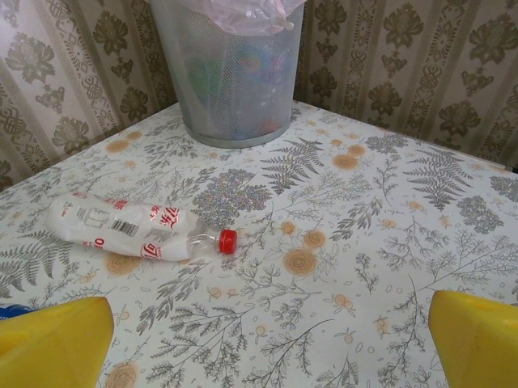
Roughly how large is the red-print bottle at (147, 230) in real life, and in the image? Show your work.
True size ~ 23.2 cm
Edge pixels: (48, 214), (236, 245)
Size in pixels = sqrt((236 - 48)**2 + (245 - 214)**2) = 191 px
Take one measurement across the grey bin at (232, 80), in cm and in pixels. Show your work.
True size ~ 20.7 cm
Edge pixels: (170, 72), (295, 77)
Size in pixels = sqrt((295 - 170)**2 + (77 - 72)**2) = 125 px
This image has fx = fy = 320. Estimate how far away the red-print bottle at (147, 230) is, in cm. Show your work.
Depth = focal length * true size / size in pixels = 320 * 23.2 / 191 = 38.9 cm
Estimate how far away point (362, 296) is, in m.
0.349
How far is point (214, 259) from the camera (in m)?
0.390
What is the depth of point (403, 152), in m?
0.541
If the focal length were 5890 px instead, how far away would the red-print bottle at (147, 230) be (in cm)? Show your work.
Depth = focal length * true size / size in pixels = 5890 * 23.2 / 191 = 715.4 cm
